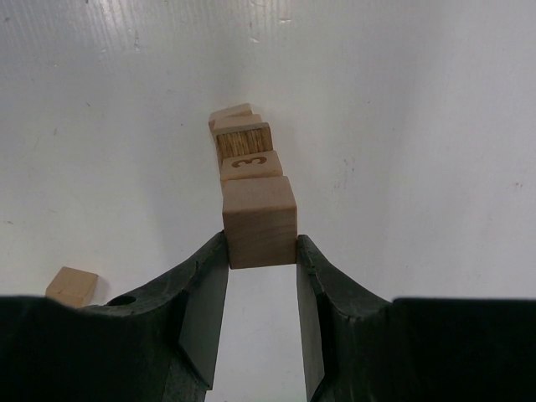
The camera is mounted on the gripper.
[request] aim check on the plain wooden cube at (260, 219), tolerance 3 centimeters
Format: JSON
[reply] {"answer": true}
